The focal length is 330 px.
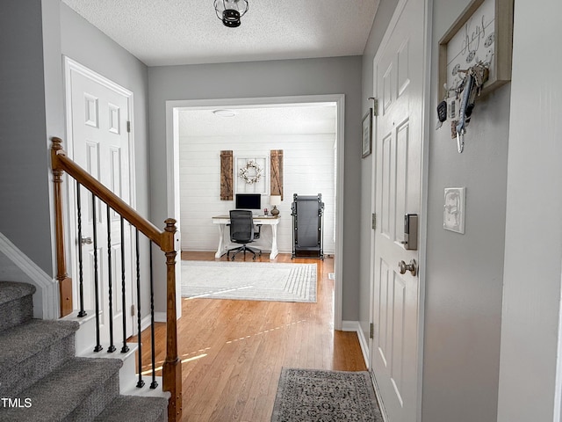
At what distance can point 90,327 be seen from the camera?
6.25ft

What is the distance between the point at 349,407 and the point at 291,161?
5.46 m

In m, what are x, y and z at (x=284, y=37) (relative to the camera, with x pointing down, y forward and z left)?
(-1.36, 2.62, -0.03)

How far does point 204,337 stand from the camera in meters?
2.92

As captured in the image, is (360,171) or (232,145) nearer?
(360,171)

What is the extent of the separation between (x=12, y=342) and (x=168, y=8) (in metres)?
2.13

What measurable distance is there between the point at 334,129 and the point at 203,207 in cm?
322

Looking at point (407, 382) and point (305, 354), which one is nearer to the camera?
point (407, 382)

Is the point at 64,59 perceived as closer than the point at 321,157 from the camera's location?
Yes

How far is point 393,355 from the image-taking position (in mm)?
1695

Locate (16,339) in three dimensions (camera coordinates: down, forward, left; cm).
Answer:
(58, 150, 119)

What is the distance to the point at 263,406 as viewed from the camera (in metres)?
1.96

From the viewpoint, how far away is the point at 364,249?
9.06 feet

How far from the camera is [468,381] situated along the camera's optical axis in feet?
2.93

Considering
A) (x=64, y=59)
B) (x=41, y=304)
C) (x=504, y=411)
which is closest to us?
(x=504, y=411)

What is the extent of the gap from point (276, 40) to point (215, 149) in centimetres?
470

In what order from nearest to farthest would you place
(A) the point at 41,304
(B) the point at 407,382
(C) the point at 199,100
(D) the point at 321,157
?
(B) the point at 407,382, (A) the point at 41,304, (C) the point at 199,100, (D) the point at 321,157

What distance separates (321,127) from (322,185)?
1275mm

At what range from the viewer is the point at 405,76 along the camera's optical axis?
1.53m

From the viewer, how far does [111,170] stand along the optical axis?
8.88 ft

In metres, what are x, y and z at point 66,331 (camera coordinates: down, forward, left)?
(0.60, 1.67, 1.08)

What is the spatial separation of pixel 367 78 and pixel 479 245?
2.16m

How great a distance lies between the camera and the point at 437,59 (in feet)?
3.67
